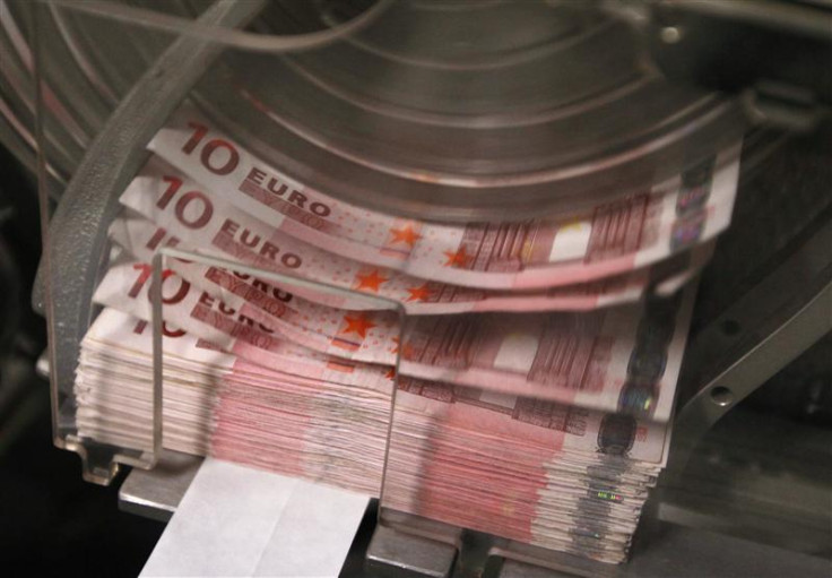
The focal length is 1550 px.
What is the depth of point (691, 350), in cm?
33.1
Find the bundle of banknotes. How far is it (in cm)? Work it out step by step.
Position in the image: (406, 338)
Edges: (94, 298), (677, 374)
Size in pixels = √((677 - 94)² + (374 - 298)²) = 588 px
Actual size ≈ 12.4 cm
Distance = focal length × actual size / size in pixels = 1550 × 12.4 / 588 = 32.7 cm
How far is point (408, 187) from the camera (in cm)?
30.9
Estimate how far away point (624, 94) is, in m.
0.286
